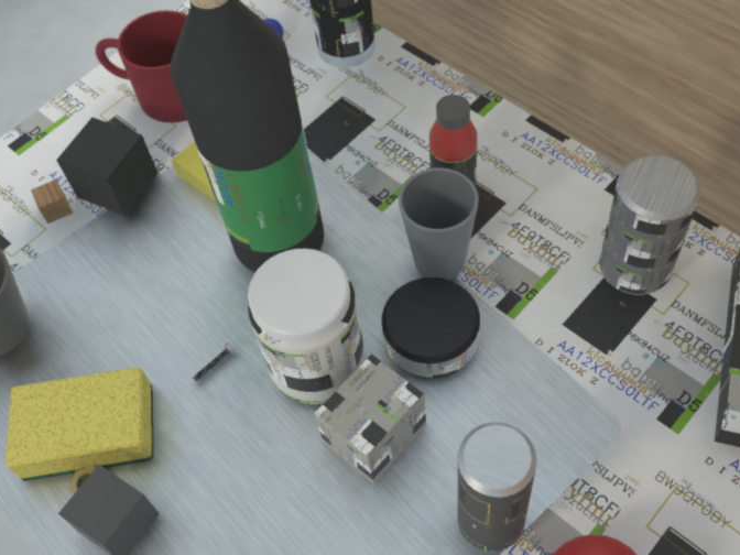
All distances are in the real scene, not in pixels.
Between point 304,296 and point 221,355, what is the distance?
0.147 m

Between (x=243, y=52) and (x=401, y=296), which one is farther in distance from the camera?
(x=401, y=296)

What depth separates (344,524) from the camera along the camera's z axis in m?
0.746

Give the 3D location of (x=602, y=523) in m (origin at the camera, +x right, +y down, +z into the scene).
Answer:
(0.183, 0.193, 0.730)

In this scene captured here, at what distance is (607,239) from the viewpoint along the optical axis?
0.811m

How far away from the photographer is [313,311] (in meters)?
0.710

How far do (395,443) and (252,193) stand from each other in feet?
0.765

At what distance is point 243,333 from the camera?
0.847 metres

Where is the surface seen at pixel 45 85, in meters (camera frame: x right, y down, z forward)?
(-0.689, -0.409, 2.019)

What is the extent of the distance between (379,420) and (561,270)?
244 millimetres

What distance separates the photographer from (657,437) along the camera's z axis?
0.764m

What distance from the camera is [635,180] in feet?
2.476

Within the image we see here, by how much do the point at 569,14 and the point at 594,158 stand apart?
0.515ft

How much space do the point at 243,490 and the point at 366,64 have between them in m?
0.484

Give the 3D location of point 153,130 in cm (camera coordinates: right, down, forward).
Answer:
(-22.6, -15.3, 98.7)

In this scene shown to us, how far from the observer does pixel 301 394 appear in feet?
2.574

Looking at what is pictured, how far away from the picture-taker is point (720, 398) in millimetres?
768

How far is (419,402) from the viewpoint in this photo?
0.735 m

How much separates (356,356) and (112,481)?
0.213 m
